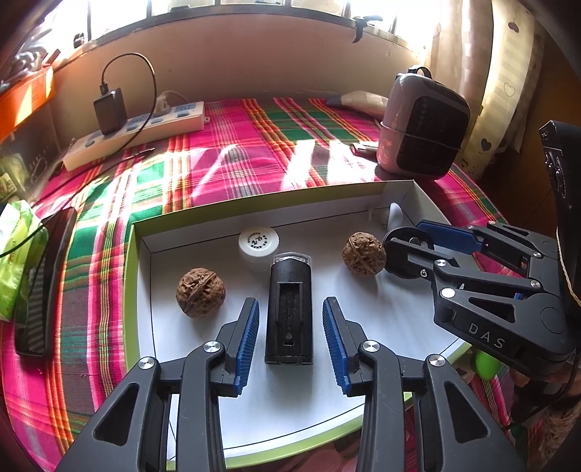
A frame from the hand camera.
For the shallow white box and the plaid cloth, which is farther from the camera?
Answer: the plaid cloth
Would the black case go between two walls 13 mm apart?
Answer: no
